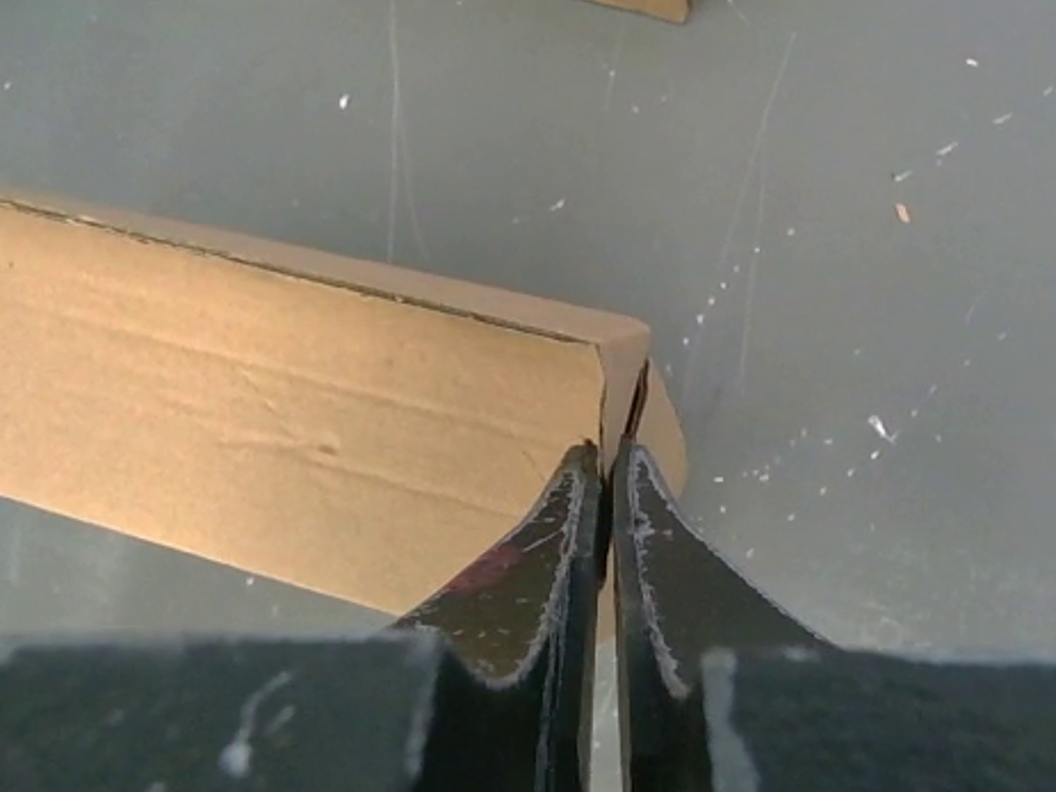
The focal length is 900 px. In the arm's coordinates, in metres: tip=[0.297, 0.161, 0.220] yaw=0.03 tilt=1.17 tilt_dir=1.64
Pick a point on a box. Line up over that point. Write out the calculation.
Box: at (336, 425)
Going straight down, the gripper lands at: (666, 548)
Offset right in the image ~ -0.056 m
Offset up in the image ~ 0.011 m
Image right, in the arm's axes = (cos(yaw), sin(yaw)) = (cos(0.03), sin(0.03)) = (1.000, 0.030)
Image up, in the arm's axes = (-sin(yaw), cos(yaw)) = (-0.030, 1.000)
Move = offset right * image right + offset up * image up = -0.056 * (1.000, 0.030) + 0.011 * (-0.030, 1.000) = (-0.056, 0.009) m
Target = tip + move = (0.297, 0.161) + (-0.056, 0.009) = (0.241, 0.170) m
Distance to move = sqrt((-0.056)**2 + 0.009**2) = 0.057 m
Already lined up (within 0.02 m)? 0.057 >= 0.02, so no
